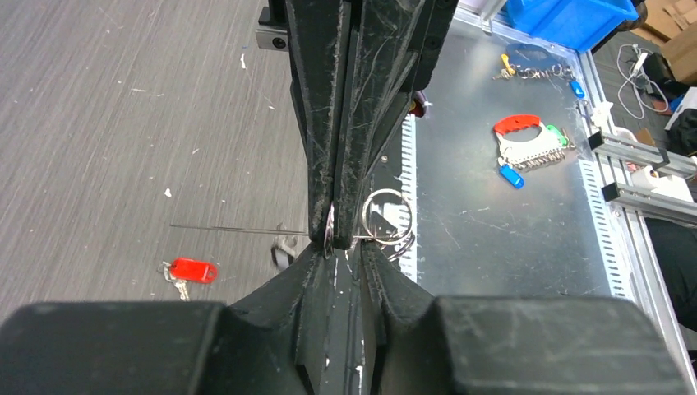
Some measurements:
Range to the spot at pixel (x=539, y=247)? 54.6 cm
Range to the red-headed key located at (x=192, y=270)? 38.4 cm
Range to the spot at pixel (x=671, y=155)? 71.3 cm
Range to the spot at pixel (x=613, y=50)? 262.4 cm
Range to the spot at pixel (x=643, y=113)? 236.3 cm
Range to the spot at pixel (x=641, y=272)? 59.1 cm
